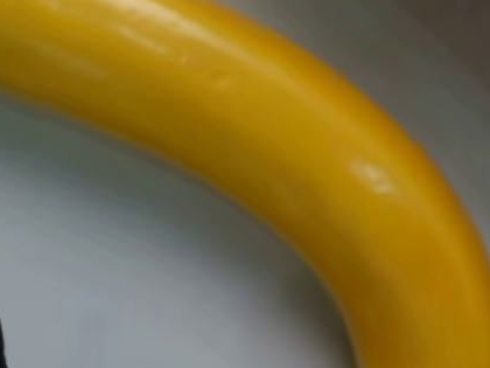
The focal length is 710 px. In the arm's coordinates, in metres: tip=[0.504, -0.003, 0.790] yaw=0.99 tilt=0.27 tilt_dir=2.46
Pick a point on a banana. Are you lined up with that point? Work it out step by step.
Banana: pixel (244, 118)
Going straight down, the gripper lands at: (266, 228)
Error right in the image ≈ -0.005 m
Error up in the image ≈ 0.028 m
Image right, in the arm's axes = (cos(yaw), sin(yaw)) = (cos(0.99), sin(0.99)) = (0.549, 0.836)
Image up, in the arm's axes = (-sin(yaw), cos(yaw)) = (-0.836, 0.549)
Move = error right * image right + error up * image up = -0.005 * (0.549, 0.836) + 0.028 * (-0.836, 0.549) = (-0.026, 0.011) m
Target = tip + move = (0.504, -0.003) + (-0.026, 0.011) = (0.478, 0.008) m
Distance to move = sqrt((-0.026)^2 + 0.011^2) = 0.028 m
Lined up (within 0.02 m)? 0.028 >= 0.02, so no
